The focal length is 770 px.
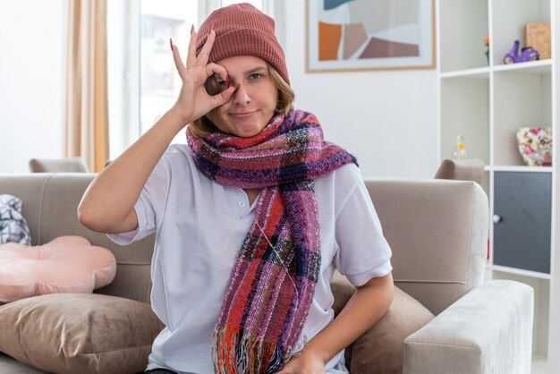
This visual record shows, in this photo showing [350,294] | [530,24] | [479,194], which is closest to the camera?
[350,294]

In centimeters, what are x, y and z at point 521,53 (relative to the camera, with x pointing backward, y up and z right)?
(-340, 59, 107)

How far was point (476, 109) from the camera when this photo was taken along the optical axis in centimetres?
390

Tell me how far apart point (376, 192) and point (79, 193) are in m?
0.98

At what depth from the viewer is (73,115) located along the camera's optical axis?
4.47m

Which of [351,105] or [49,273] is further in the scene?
[351,105]

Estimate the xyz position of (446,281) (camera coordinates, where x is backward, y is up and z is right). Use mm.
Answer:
(-1985, -243, 430)

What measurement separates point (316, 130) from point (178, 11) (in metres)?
3.68

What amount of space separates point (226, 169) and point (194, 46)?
0.83 ft

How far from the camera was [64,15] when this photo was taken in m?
4.46

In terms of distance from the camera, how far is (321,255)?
1.53 metres

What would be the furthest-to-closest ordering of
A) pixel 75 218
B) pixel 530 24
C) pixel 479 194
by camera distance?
pixel 530 24 > pixel 75 218 > pixel 479 194

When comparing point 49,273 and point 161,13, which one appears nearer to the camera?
point 49,273

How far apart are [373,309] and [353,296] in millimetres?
52

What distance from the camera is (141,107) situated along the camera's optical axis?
502cm

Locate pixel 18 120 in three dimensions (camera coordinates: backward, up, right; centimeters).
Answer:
(-420, 36, -143)

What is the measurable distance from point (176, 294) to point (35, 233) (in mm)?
1168

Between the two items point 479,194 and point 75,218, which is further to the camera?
point 75,218

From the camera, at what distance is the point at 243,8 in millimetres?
1608

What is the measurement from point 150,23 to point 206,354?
12.6 feet

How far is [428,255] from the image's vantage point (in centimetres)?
201

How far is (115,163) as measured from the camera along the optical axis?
4.76 ft

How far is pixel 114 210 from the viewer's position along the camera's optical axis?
1.44 m
